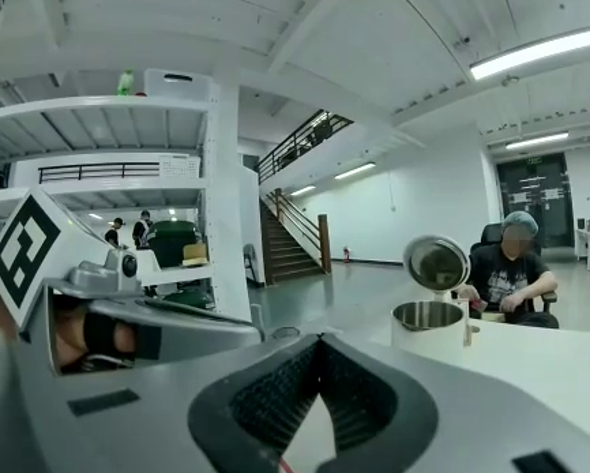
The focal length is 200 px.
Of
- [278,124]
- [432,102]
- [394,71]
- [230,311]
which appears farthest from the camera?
[278,124]

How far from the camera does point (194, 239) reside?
1131 mm

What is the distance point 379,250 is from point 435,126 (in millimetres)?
2928

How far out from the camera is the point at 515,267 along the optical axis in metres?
0.826

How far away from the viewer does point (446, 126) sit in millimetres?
2785

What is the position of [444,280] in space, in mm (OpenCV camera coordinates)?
(288, 87, 331)

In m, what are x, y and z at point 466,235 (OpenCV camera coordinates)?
(2.986, -0.023, 2.866)

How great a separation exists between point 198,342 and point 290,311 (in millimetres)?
2578

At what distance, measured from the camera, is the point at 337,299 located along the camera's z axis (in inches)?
107.67

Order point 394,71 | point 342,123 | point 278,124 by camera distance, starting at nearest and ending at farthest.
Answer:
point 394,71, point 342,123, point 278,124

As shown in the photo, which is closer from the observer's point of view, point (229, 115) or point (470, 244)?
point (229, 115)

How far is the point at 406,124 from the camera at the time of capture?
2560 millimetres

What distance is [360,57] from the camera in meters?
1.649

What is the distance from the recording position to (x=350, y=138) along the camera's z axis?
3.546 metres

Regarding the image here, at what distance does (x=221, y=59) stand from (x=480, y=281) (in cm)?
262.5

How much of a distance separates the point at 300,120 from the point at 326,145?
11.827 ft

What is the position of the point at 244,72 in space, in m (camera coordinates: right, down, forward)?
(-0.497, -1.468, 1.577)

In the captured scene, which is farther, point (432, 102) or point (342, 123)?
point (342, 123)

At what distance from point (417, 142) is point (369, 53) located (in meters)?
2.129

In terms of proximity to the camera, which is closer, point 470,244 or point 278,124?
point 470,244

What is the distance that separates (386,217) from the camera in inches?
171.62

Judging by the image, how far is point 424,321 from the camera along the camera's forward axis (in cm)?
34.8

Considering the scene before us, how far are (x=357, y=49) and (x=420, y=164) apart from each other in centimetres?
278.8
